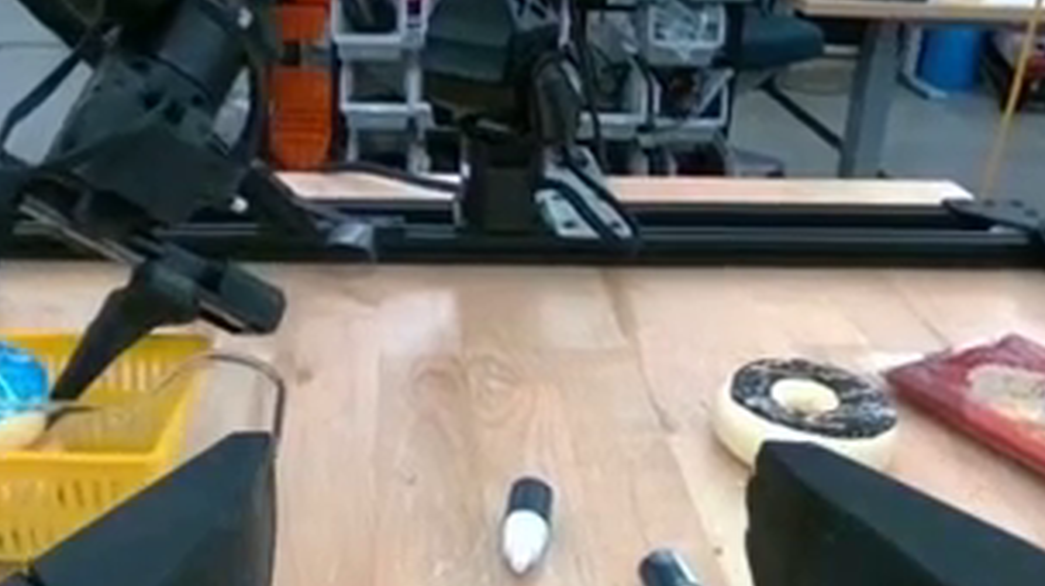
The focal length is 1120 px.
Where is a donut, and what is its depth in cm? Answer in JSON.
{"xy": [788, 398], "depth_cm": 52.3}
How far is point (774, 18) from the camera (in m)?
2.708
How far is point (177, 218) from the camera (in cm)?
44.2
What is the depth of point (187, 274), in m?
0.473
